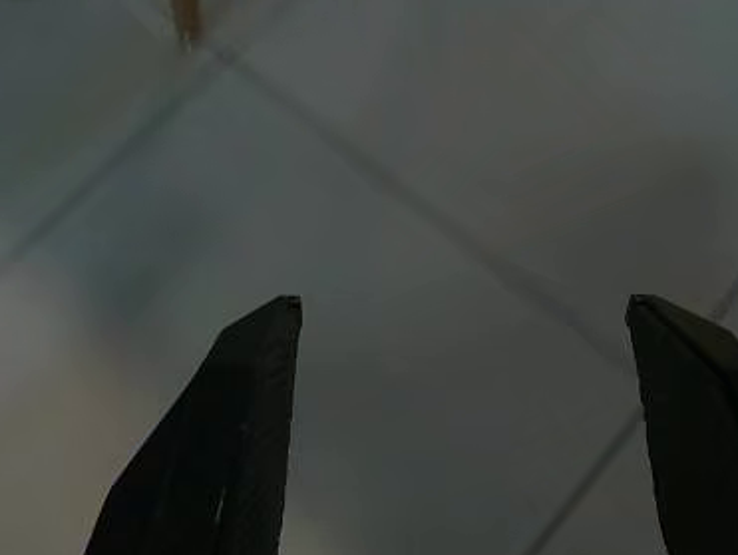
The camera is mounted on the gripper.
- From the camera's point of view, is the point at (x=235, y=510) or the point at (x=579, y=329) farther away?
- the point at (x=579, y=329)
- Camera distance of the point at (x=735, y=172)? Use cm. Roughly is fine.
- roughly 80 centimetres
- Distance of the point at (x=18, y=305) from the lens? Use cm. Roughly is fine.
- roughly 88 centimetres
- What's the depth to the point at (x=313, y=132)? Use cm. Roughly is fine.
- roughly 89 centimetres
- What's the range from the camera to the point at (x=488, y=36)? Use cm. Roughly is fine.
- roughly 89 centimetres
